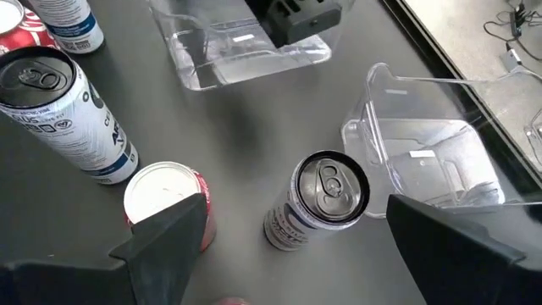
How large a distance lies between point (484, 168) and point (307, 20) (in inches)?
14.98

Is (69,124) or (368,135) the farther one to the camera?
(368,135)

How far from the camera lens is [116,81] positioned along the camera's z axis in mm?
378

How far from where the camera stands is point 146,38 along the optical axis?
16.43 inches

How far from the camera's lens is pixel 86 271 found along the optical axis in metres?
0.047

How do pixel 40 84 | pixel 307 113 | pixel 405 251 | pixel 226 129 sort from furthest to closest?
1. pixel 307 113
2. pixel 226 129
3. pixel 40 84
4. pixel 405 251

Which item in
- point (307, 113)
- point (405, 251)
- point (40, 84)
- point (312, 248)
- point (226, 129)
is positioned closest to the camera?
point (405, 251)

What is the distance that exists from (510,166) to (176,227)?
0.524 meters

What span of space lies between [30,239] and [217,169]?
20.8 cm

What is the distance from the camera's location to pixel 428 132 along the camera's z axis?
428 millimetres

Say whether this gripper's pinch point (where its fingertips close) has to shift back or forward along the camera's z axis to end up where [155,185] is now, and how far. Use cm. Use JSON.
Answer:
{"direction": "forward", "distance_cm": 9.7}

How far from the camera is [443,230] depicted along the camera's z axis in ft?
0.250

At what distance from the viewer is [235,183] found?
0.347m

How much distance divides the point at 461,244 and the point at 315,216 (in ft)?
0.374

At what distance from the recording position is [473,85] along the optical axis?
42.9 cm

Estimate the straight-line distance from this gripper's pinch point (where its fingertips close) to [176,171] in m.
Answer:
0.135

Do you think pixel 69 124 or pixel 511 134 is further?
pixel 511 134

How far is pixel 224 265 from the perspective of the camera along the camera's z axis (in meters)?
0.306

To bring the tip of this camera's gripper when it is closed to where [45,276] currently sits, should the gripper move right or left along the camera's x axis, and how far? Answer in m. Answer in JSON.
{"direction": "left", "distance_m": 0.043}

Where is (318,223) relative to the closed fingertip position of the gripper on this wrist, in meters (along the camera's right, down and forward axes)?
(0.020, 0.028, 0.073)

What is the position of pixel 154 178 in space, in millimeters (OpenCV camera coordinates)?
(-90, 19, 208)

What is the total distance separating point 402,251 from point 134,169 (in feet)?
1.010

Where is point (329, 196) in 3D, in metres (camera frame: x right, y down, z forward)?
(0.039, 0.030, 0.187)

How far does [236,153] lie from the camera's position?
363 millimetres

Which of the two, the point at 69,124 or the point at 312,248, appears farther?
the point at 312,248

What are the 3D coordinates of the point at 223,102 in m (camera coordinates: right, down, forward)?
(-0.070, -0.073, 0.393)

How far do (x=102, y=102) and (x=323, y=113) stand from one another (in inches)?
11.30
